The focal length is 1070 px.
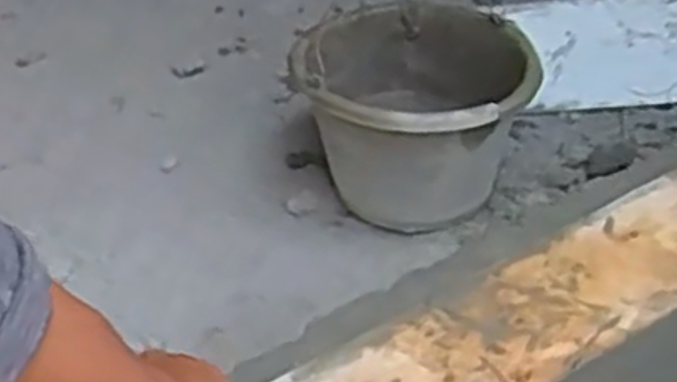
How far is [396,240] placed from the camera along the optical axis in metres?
1.04

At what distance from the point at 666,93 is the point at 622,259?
540 mm

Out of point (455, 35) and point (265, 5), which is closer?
point (455, 35)

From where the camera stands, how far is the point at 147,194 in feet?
3.57

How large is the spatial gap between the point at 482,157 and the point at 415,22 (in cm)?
20.9

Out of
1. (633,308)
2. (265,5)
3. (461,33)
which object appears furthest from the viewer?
(265,5)

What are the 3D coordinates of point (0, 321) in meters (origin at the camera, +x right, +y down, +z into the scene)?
(-0.107, 0.041, 0.341)

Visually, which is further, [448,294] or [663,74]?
[663,74]

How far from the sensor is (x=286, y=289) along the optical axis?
0.99m

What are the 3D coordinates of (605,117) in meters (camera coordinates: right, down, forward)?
(0.288, -0.080, 1.160)

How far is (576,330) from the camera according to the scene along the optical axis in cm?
61.5

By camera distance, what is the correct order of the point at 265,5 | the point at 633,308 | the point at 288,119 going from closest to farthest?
the point at 633,308
the point at 288,119
the point at 265,5

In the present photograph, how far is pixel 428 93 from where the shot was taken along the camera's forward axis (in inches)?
43.34

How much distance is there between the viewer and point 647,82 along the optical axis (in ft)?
3.80

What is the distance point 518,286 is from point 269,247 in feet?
1.41

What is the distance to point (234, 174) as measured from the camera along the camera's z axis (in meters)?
1.12

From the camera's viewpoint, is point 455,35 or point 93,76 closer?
point 455,35

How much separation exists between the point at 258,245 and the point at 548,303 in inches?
17.76

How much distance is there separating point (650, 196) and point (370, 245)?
0.38m

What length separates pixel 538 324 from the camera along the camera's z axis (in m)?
0.62

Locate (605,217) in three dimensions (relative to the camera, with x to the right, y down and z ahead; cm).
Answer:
(17.1, 1.7, 68.8)

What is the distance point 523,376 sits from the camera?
0.59 metres

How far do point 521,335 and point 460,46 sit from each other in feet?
1.68
